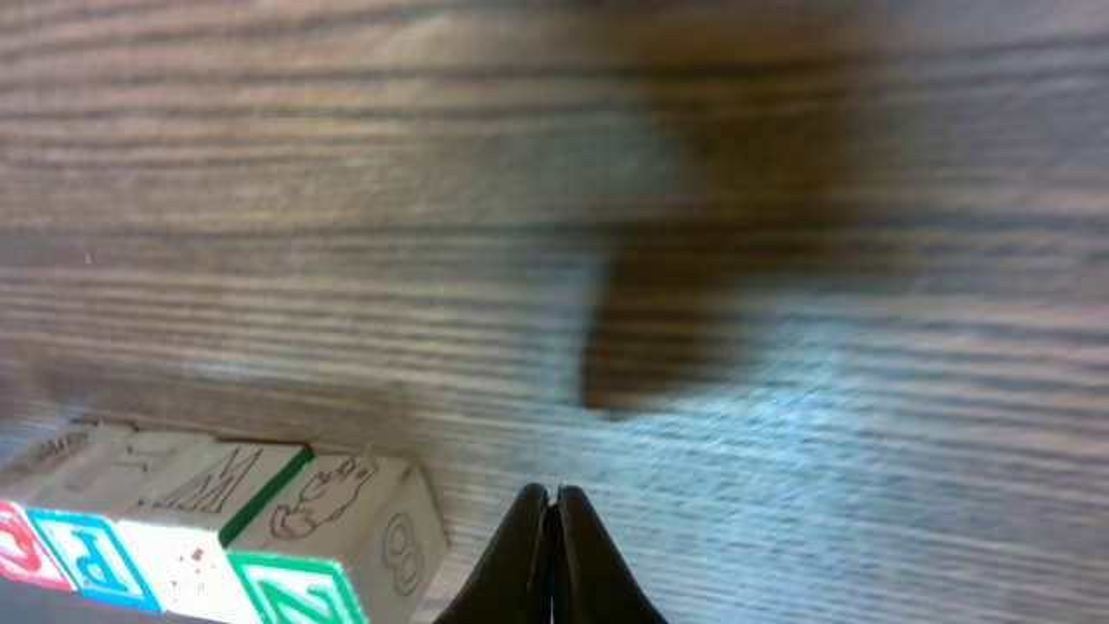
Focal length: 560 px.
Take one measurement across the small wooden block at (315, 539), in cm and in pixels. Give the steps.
Physical size ≈ 4.4 cm
Opposite edges: (236, 539), (444, 539)
Size in the image = 444 - 236 = 208 px
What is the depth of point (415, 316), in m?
0.111
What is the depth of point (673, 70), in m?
0.080
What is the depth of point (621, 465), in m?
0.113
